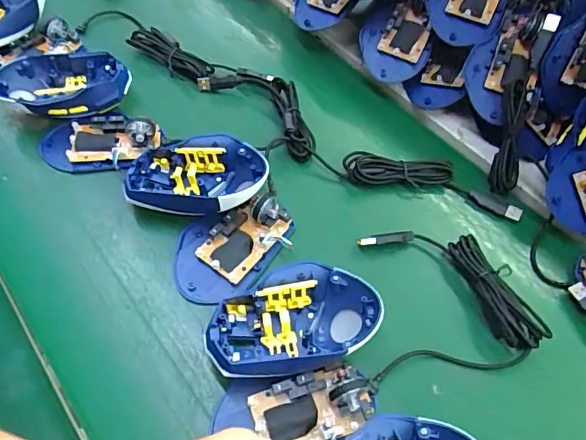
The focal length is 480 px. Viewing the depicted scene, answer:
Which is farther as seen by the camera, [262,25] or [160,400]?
[262,25]

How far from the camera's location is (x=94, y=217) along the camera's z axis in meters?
0.41

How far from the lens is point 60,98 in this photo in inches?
17.07

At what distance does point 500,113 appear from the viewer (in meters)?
0.45

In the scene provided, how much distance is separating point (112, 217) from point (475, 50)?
1.221ft

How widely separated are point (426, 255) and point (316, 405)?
0.16 m

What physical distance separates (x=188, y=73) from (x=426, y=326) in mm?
345

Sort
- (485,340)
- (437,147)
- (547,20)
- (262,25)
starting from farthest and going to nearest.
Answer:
(262,25)
(437,147)
(547,20)
(485,340)

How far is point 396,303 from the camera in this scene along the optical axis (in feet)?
1.25

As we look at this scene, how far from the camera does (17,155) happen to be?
44.0cm

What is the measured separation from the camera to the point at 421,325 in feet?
1.22

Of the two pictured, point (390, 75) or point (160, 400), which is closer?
point (160, 400)

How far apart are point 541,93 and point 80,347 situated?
1.494 ft

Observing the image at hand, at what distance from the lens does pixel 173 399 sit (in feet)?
1.10

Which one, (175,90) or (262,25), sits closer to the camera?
(175,90)

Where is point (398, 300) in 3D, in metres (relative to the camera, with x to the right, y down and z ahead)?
(0.084, 0.064, 0.384)

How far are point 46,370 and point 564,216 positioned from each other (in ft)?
1.40

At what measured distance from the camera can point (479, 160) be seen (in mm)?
468

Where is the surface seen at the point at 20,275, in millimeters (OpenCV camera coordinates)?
(-213, 43, 374)

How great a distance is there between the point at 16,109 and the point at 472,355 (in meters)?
0.47

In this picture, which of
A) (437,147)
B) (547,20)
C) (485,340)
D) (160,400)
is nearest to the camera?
(160,400)

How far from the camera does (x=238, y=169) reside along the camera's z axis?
0.42 metres

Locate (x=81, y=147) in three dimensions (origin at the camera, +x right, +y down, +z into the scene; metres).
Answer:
(-0.193, -0.066, 0.434)
